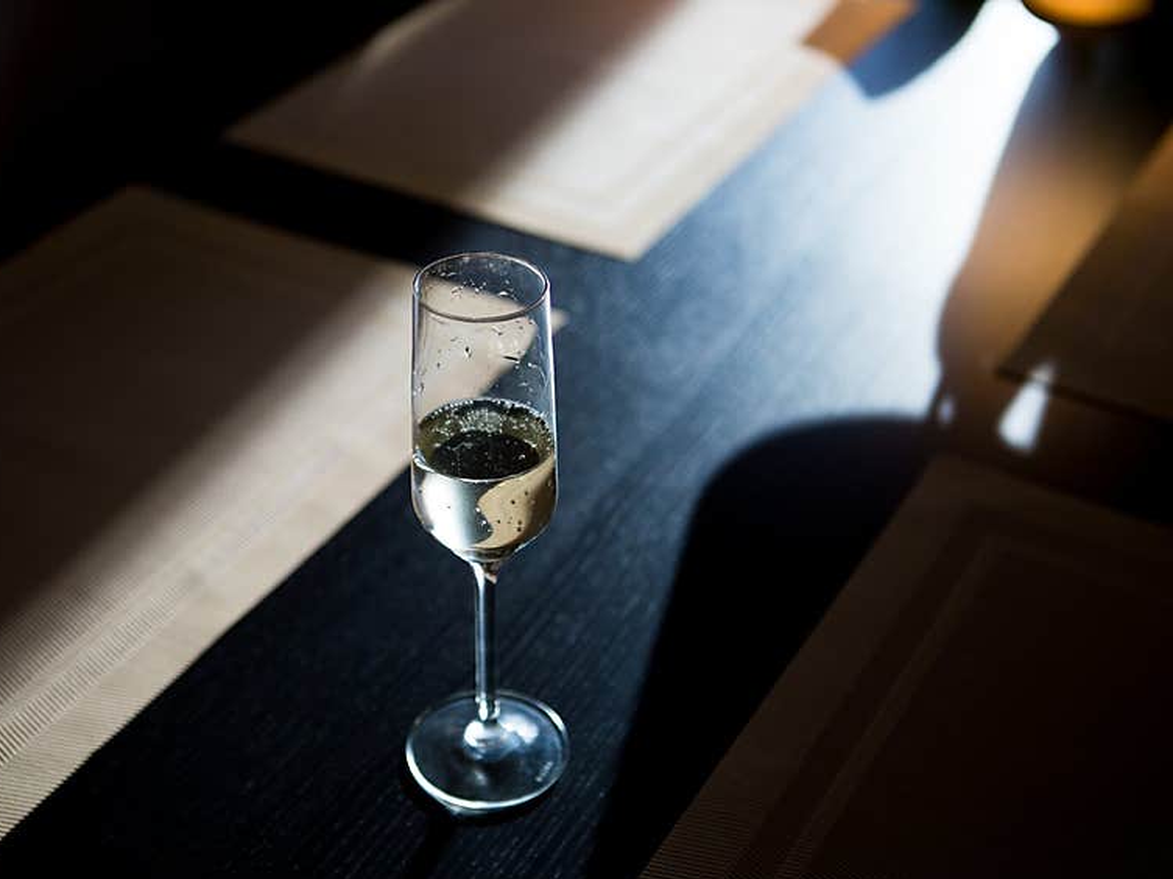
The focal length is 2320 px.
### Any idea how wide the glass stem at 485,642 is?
0.8 centimetres

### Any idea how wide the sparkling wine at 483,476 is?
5.0 centimetres

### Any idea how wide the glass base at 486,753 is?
6.3 centimetres

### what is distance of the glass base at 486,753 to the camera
90.8 centimetres

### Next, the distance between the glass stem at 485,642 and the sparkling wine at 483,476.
10.1 centimetres

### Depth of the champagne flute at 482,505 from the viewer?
82.1 centimetres

